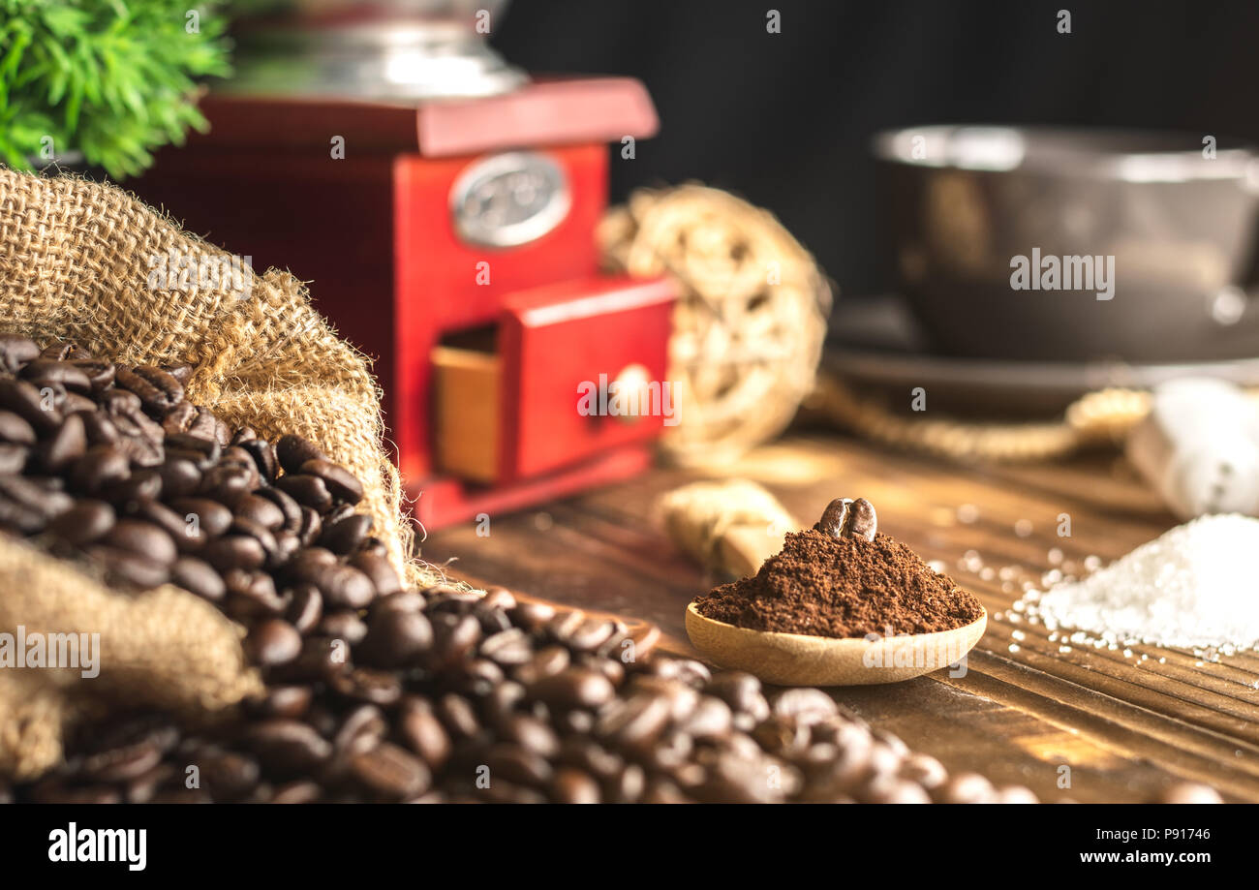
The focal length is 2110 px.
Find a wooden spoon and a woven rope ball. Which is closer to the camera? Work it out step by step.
Wooden spoon: pixel (827, 652), depth ≈ 36.6 cm
Woven rope ball: pixel (724, 313), depth ≈ 51.2 cm
Comparison: 36.6 < 51.2
Answer: wooden spoon
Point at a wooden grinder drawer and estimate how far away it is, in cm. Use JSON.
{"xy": [555, 381], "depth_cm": 45.9}
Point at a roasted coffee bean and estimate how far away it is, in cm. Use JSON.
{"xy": [288, 746], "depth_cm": 32.6}
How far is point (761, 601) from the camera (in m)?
0.374
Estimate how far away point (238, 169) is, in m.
0.450
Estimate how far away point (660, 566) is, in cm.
44.5
